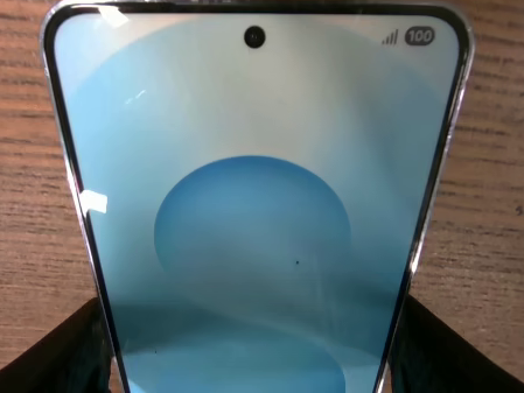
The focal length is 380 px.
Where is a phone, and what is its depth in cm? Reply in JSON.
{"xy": [256, 112], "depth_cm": 6.9}
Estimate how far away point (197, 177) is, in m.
0.074
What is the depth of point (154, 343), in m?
0.094
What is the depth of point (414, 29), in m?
0.063
